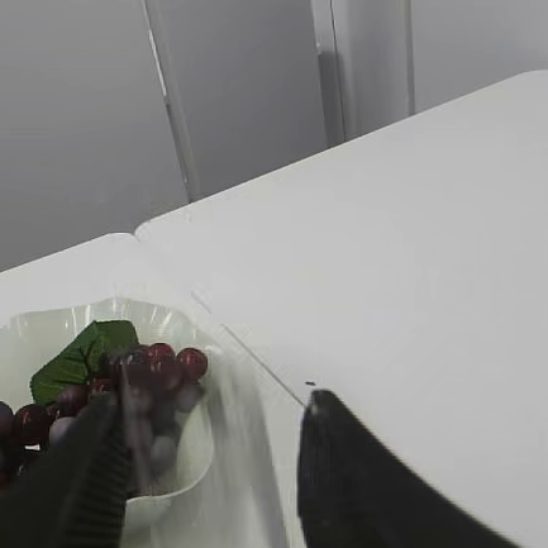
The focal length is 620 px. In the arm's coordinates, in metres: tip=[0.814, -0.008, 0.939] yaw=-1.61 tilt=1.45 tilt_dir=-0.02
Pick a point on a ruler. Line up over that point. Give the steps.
Ruler: pixel (211, 508)
Going straight down, the gripper lands: below the image
Gap right in the image ≈ -0.022 m
Gap up in the image ≈ 0.125 m
Image right, in the arm's axes = (cos(yaw), sin(yaw)) = (cos(-1.61), sin(-1.61)) = (-0.039, -0.999)
Image up, in the arm's axes = (-sin(yaw), cos(yaw)) = (0.999, -0.039)
Move = gap right × image right + gap up × image up = -0.022 × (-0.039, -0.999) + 0.125 × (0.999, -0.039) = (0.126, 0.017) m
Target = tip + move = (0.814, -0.008) + (0.126, 0.017) = (0.940, 0.009) m
Length of the move = √(0.126² + 0.017²) = 0.127 m
Lined up already (within 0.02 m)? 0.127 ≥ 0.02, so no
